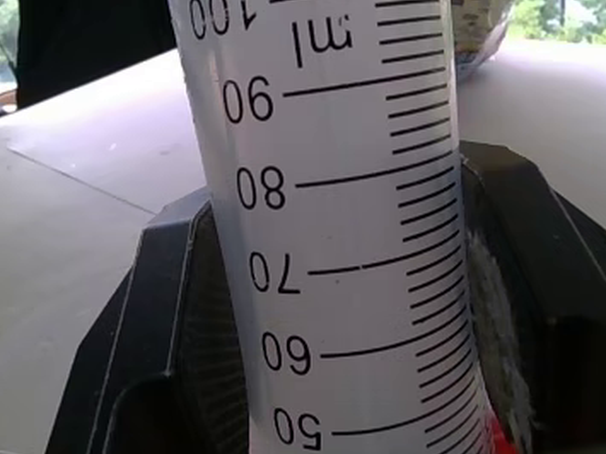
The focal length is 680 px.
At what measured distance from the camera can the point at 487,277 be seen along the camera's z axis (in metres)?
0.083

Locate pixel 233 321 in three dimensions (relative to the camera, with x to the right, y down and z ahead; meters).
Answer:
(-0.009, 0.012, 0.089)

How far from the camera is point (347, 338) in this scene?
0.274 ft

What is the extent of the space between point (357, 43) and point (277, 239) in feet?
0.081

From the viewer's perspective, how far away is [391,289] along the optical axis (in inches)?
3.25

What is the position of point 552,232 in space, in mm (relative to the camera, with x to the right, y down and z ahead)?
(26, 1, 73)

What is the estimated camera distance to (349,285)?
3.21 inches

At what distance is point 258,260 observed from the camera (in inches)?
3.28

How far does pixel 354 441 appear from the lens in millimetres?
87

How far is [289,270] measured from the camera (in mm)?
82

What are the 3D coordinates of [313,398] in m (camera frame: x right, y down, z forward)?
(0.001, 0.021, 0.086)

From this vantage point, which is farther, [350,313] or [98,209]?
[98,209]

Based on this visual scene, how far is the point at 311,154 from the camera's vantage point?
0.077 meters

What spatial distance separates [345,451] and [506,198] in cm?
3.7

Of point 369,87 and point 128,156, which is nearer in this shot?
point 369,87

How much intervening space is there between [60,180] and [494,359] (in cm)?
39.0

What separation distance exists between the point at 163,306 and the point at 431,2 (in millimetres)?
46

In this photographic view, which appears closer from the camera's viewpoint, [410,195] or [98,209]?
[410,195]

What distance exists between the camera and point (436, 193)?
83 millimetres
